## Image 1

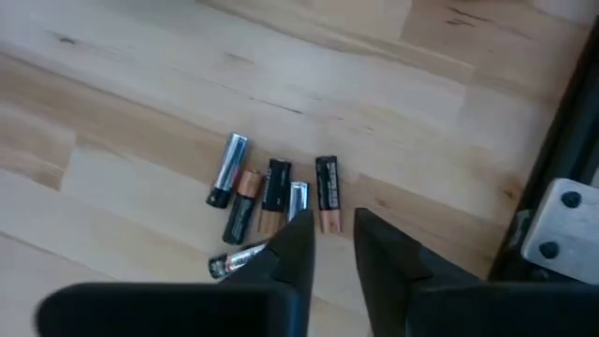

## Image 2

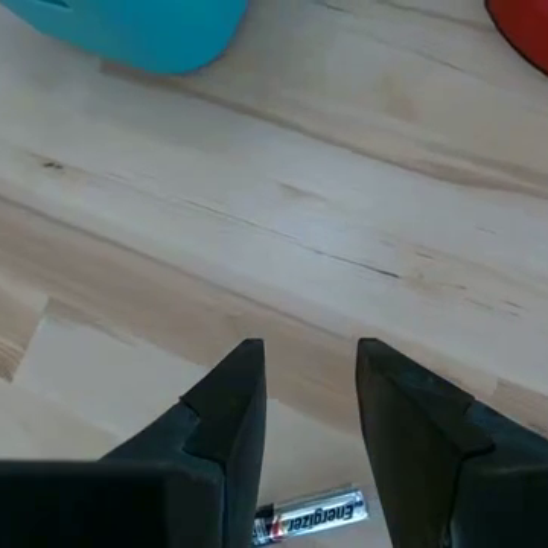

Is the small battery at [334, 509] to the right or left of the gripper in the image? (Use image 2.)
right
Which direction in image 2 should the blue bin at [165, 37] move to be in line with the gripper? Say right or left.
right
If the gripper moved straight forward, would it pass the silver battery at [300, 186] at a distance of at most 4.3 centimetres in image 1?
yes
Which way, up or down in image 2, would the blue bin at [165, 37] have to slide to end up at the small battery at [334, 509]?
down
